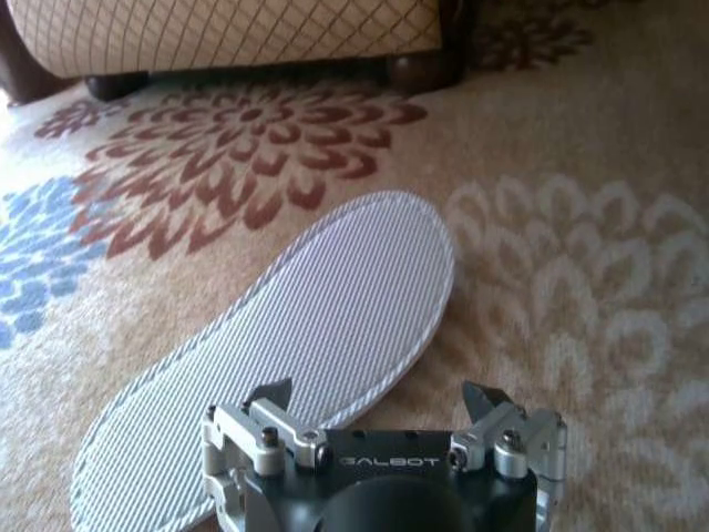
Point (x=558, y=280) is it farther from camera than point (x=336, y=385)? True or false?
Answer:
true
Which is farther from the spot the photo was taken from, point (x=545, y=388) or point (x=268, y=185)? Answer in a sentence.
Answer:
Point (x=268, y=185) is more distant.
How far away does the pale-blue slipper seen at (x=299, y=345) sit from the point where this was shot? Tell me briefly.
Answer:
Around 25.2cm.
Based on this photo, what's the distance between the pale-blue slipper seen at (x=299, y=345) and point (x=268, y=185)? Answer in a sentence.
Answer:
It comes to 23.4cm.
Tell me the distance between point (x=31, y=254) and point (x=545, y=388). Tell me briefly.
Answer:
approx 56.7cm
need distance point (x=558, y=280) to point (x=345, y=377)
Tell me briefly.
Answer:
Somewhere around 17.5cm.
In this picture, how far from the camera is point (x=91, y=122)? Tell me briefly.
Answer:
Estimated at 70.8cm.
